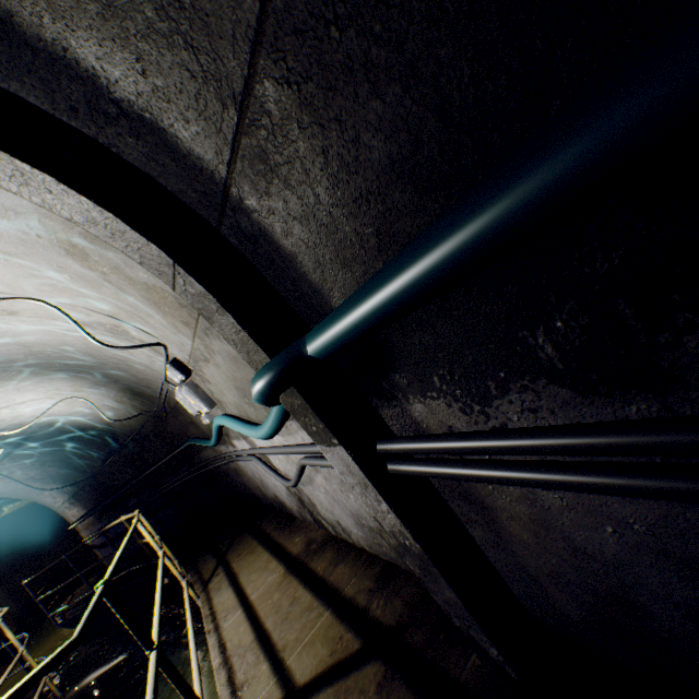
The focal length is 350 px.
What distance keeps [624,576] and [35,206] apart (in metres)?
2.87

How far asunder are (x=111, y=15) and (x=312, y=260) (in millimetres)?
765

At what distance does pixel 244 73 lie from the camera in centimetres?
83

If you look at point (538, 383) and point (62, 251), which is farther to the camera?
point (62, 251)

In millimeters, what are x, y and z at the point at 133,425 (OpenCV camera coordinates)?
(-4424, 1557, 7168)

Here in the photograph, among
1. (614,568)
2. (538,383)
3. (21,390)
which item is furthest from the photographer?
(21,390)

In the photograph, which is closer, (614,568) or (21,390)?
(614,568)

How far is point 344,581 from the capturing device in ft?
9.15

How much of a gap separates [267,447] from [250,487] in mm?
3164

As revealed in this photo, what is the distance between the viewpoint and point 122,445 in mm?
7852

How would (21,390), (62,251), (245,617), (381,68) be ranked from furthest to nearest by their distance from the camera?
(21,390), (245,617), (62,251), (381,68)

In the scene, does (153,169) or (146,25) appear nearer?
(146,25)

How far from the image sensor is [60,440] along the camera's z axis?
756cm

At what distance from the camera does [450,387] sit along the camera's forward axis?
108 centimetres

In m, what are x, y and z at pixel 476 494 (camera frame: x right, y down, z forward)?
(0.48, 0.55, 1.32)

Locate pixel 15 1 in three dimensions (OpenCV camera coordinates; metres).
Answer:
(-0.88, -0.91, 0.92)

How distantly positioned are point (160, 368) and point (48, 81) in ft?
12.0

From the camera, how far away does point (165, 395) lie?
5.19 metres

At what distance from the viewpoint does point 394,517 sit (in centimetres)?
143

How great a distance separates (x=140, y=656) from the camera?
6277 millimetres

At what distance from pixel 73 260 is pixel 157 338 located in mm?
1055

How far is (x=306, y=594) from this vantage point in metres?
2.96

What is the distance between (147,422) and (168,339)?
15.9ft
